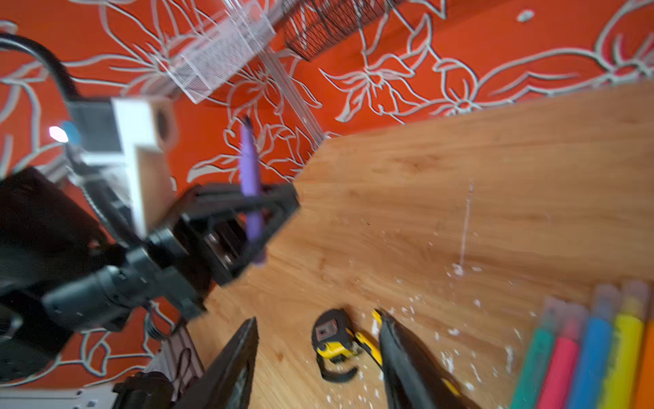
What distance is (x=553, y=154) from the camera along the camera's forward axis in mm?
349

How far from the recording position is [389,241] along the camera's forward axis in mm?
415

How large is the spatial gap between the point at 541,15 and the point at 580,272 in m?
0.392

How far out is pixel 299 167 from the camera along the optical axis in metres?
0.886

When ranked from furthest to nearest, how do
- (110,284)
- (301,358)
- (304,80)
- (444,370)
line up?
(304,80)
(301,358)
(444,370)
(110,284)

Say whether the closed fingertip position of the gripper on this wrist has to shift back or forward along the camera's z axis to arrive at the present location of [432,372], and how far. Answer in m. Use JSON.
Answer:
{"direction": "back", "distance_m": 0.029}

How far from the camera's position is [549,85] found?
435 millimetres

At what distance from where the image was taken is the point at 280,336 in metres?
0.414

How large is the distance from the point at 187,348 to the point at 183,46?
0.717m

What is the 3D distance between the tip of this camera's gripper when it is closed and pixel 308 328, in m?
0.338

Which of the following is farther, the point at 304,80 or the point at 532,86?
the point at 304,80

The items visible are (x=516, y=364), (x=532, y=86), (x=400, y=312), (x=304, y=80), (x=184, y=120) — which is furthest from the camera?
(x=304, y=80)

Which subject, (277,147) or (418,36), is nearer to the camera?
(418,36)

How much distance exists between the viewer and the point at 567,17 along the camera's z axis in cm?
36.6

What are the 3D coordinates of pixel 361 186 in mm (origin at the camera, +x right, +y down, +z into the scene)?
(104, -27, 570)

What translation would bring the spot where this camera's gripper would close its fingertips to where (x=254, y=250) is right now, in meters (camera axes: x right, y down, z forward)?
(-0.051, -0.011, 0.091)

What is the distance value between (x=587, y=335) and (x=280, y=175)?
29.84 inches

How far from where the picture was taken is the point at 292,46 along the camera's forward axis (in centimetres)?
68.1

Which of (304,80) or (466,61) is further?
(304,80)

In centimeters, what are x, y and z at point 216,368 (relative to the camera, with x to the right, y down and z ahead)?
(-3.0, 4.7, 6.7)

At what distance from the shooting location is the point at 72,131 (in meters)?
0.143

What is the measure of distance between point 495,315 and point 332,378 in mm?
219

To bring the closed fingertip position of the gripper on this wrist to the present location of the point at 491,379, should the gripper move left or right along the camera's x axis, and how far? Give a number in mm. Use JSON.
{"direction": "right", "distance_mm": 179}

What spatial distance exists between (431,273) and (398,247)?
7.0 centimetres

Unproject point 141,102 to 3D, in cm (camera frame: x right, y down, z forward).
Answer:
(-10.9, -5.5, 14.1)

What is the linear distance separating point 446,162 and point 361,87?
1.114ft

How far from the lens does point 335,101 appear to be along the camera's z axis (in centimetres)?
76.0
